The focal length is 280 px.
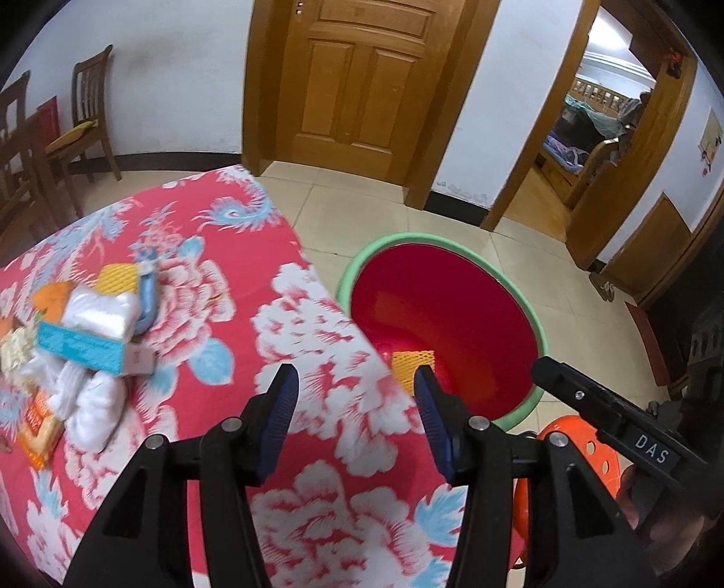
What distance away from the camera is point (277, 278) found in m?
0.23

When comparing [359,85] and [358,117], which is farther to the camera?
[358,117]

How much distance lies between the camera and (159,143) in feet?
3.62

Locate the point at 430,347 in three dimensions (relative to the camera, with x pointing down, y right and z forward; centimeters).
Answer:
(8.5, 12.7, 49.0)

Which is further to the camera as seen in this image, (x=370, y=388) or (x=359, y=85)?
(x=359, y=85)

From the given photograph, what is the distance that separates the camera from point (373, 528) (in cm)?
13.1

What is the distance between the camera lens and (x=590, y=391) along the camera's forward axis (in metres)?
0.11

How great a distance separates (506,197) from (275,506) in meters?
1.53

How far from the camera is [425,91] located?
1.06 m

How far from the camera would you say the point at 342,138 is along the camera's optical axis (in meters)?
1.32

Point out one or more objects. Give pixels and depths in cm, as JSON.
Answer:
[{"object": "floral tablecloth", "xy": [217, 253], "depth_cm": 23.8}, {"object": "closed wooden door", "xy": [362, 86], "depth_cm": 107.8}]

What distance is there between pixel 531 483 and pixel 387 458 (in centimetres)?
11.8

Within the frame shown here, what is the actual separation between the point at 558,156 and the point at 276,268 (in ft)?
12.00

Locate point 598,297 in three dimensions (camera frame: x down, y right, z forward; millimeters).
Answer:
(-16, 1628, 1385)

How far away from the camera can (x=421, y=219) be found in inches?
52.61

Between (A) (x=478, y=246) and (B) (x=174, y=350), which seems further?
(A) (x=478, y=246)

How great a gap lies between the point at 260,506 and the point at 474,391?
0.35 meters

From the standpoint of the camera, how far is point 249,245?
0.829ft
